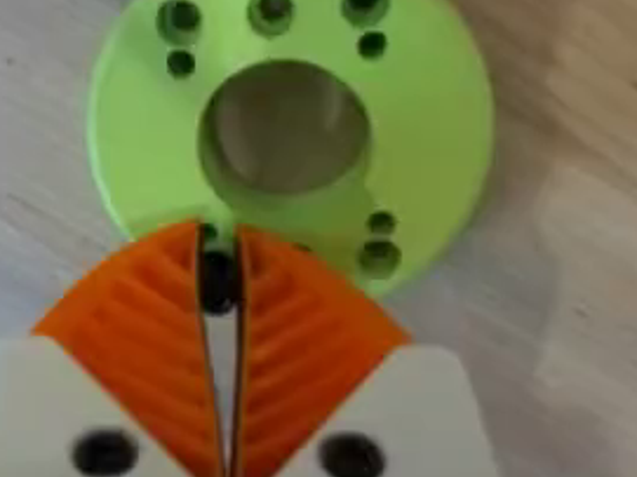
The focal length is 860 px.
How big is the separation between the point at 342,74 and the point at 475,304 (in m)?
0.075

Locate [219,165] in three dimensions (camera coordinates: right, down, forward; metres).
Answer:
(-0.023, -0.017, 0.196)

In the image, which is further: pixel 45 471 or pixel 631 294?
pixel 631 294

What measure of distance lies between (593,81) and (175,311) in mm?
109

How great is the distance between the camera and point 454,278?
0.224m

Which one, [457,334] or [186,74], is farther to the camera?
[457,334]

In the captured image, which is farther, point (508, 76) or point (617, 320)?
point (617, 320)

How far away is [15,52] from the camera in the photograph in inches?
7.88

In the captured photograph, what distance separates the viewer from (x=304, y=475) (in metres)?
0.132

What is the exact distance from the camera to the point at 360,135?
199mm

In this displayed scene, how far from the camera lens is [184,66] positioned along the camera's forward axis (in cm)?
18.6

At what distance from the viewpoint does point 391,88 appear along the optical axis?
187 millimetres

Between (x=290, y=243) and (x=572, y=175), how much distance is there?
0.070m

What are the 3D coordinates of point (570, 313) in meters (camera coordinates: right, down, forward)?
(0.063, 0.019, 0.228)

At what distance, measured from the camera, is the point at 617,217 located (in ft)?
0.714

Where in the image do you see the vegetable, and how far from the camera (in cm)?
(290, 102), 19.7 cm

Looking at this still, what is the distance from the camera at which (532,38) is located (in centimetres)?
20.1

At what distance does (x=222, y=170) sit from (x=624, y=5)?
0.095 metres
